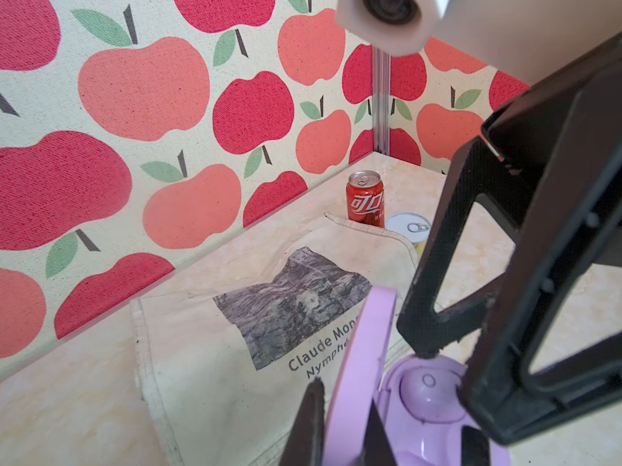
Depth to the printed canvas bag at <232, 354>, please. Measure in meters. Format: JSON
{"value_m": 0.35}
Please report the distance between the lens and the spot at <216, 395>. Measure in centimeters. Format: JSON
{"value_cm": 33}
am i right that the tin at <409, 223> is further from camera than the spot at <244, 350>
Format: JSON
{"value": true}
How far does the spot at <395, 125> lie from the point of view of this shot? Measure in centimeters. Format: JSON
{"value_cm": 87}
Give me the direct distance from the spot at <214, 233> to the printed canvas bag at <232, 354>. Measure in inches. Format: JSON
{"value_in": 14}
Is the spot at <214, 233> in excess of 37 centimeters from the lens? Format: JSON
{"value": true}
